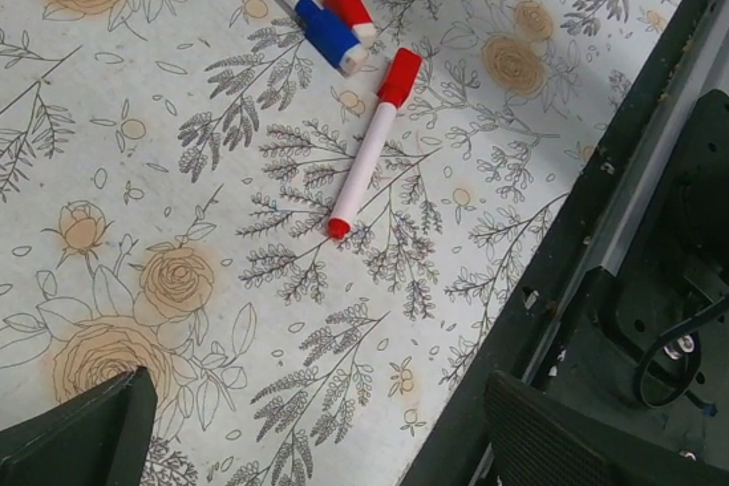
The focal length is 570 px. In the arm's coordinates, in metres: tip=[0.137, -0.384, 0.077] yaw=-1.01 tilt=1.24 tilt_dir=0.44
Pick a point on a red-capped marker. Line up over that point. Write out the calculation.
Red-capped marker: pixel (397, 86)
Where the gripper would land: (256, 415)
Error right in the image ≈ 0.057 m
Error up in the image ≈ 0.152 m
Image right, in the arm's axes = (cos(yaw), sin(yaw)) = (cos(-1.01), sin(-1.01)) = (0.532, -0.847)
Image up, in the arm's axes = (-sin(yaw), cos(yaw)) = (0.847, 0.532)
Move = error right * image right + error up * image up = 0.057 * (0.532, -0.847) + 0.152 * (0.847, 0.532) = (0.159, 0.033) m
Target = tip + move = (0.137, -0.384) + (0.159, 0.033) = (0.296, -0.351) m
Distance to move = sqrt(0.159^2 + 0.033^2) = 0.162 m
Lined up before moving (within 0.02 m)? 0.162 >= 0.02, so no
